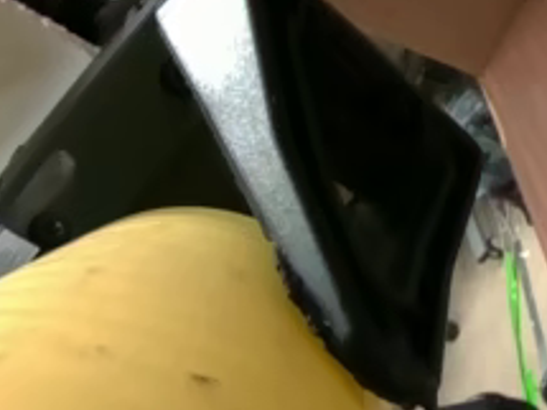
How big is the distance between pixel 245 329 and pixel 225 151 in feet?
0.106

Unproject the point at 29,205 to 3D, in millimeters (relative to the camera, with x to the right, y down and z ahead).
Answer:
(-44, 0, 162)

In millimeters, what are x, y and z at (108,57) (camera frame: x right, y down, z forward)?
(-28, -26, 149)

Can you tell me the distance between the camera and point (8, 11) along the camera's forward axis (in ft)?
0.718

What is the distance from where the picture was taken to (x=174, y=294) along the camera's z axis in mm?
98

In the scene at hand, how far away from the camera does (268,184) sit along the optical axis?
0.367ft

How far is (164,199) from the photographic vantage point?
6.35 inches

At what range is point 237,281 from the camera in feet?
0.341

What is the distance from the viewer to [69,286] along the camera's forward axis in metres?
0.100

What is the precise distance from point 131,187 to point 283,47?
0.155 ft

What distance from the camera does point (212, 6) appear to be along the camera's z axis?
0.130 metres

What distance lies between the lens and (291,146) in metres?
0.116

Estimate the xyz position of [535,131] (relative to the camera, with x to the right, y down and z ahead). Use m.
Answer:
(0.243, -0.068, 0.738)

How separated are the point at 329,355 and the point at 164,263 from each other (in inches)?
0.93

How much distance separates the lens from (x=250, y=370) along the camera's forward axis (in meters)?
0.089
